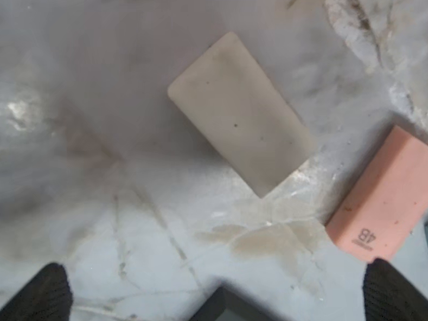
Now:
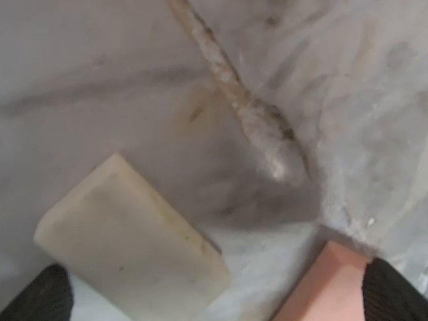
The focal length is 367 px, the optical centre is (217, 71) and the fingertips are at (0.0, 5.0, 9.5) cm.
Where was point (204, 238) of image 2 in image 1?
[295, 114]
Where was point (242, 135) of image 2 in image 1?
[327, 22]
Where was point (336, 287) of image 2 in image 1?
[403, 160]
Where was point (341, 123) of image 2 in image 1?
[408, 16]
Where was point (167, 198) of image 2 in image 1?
[268, 75]
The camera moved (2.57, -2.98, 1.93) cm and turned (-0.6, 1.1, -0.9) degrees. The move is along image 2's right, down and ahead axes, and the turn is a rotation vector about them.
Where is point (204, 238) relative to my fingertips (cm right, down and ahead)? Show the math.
In image 1: (295, 114)
Lens distortion: small
Without the rotation = (295, 114) rotated by (0.6, -1.1, 0.9) degrees = (287, 111)
Disparity in y = 111 - 238 = -127 px
Pixels from centre = 111 - 71 = 40 px
Depth = (focal length · move down - pixels from centre · move ahead) / disparity = (367 · (-2.98) - 40 · 1.93) / (-127) = (-1093.66 - 77.2) / (-127) = -1170.86 / (-127) = 9.2 cm
Right of the camera ≈ -0.3 cm
Down from the camera ≈ 3.9 cm
Offset = (right, down, depth) - fingertips = (-0.3, 3.9, 9.2) - (0.0, 5.0, 9.5) = (-0.3, -1.1, -0.3) cm
If I closed now, would that point be between the fingertips? maybe
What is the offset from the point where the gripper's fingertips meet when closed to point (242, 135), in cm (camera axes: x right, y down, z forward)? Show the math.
In image 1: (327, 22)
Lens distortion: small
Without the rotation = (327, 22) rotated by (0.6, -1.1, 0.9) degrees = (320, 20)
Disparity in y = 20 - 135 = -115 px
Pixels from centre = 20 - 71 = -51 px
Depth = (focal length · move down - pixels from centre · move ahead) / disparity = (367 · (-2.98) - (-51) · 1.93) / (-115) = (-1093.66 - (-98.43)) / (-115) = -995.23 / (-115) = 8.7 cm
Right of the camera = (x - centre x) · depth / focal length = (242 - 217) · 8.7 / 367 = 0.6 cm
Down from the camera = (y - centre y) · depth / focal length = (135 - 71) · 8.7 / 367 = 1.5 cm
Offset = (right, down, depth) - fingertips = (0.6, 1.5, 8.7) - (0.0, 5.0, 9.5) = (0.6, -3.5, -0.8) cm
If I closed now, would that point be between the fingertips? no
